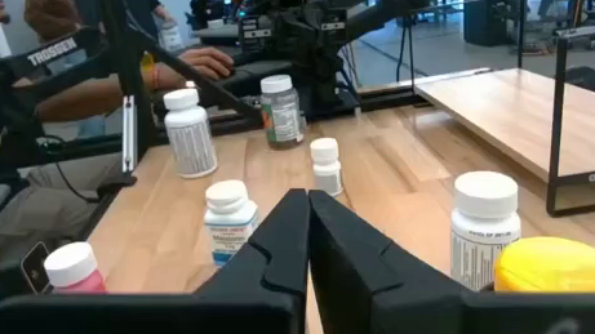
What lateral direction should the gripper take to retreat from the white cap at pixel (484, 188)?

left

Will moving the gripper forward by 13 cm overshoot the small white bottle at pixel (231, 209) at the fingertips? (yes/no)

No

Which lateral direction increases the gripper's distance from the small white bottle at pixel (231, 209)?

right

